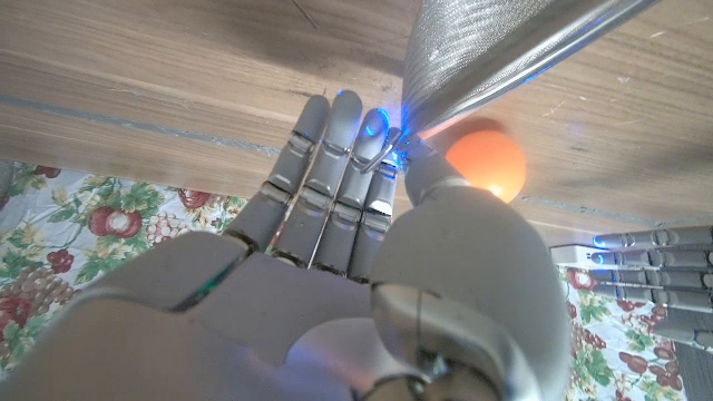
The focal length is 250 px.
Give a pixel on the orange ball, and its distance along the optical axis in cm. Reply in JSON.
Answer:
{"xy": [486, 158], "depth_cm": 22.3}

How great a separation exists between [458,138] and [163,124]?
34.2 centimetres

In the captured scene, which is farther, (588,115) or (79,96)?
(79,96)

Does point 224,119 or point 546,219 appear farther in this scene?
point 546,219

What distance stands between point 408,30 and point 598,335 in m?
0.90

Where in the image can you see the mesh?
(479, 45)

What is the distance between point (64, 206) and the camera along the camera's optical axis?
19.80 inches

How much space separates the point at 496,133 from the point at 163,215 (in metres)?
0.63

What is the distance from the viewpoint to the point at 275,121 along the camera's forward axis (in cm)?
27.3

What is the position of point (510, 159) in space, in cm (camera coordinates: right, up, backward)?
(13.4, 4.1, -22.3)

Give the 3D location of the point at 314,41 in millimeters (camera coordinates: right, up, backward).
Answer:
(-33, 111, -178)

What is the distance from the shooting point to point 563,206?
1.377 feet

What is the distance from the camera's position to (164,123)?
296 mm

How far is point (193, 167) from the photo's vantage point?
416 millimetres

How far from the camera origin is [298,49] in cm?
18.5

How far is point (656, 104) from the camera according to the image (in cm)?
20.0

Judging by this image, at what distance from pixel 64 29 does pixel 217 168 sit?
231 millimetres

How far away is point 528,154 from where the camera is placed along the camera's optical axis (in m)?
0.28

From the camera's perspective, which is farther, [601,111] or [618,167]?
[618,167]
